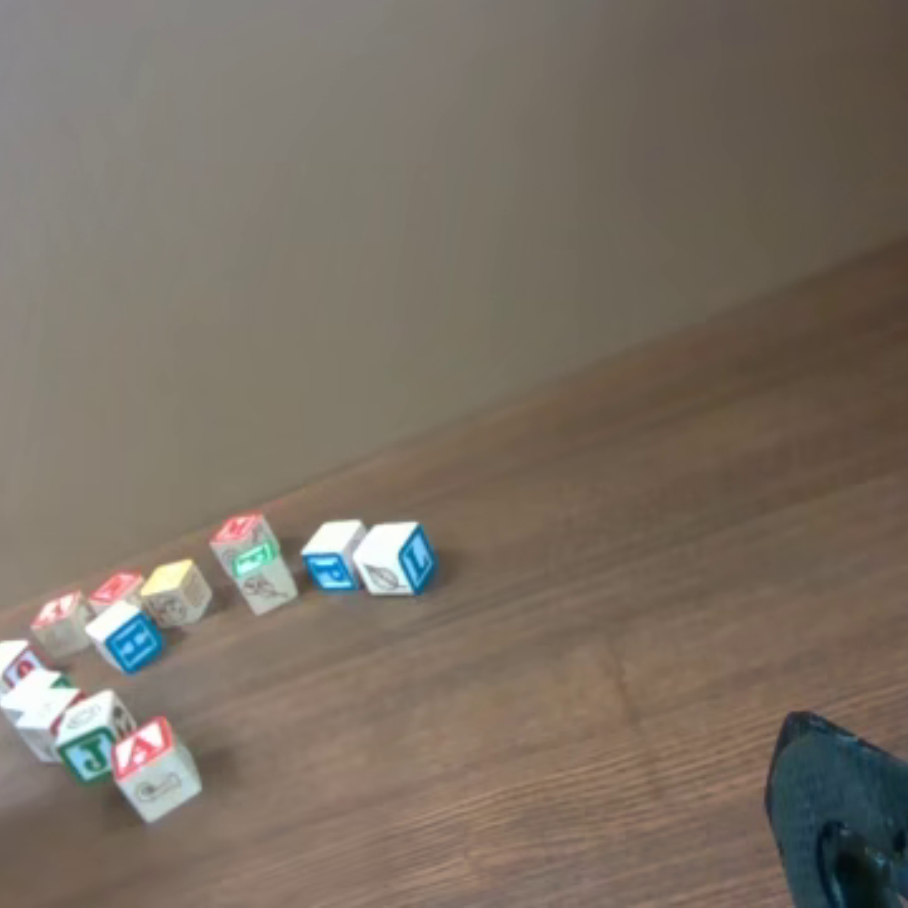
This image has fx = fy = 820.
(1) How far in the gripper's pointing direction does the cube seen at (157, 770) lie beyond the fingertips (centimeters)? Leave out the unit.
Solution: 20.6
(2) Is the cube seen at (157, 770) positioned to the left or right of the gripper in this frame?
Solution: left
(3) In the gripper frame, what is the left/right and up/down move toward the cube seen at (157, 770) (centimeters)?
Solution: left by 10.1, then down by 21.6
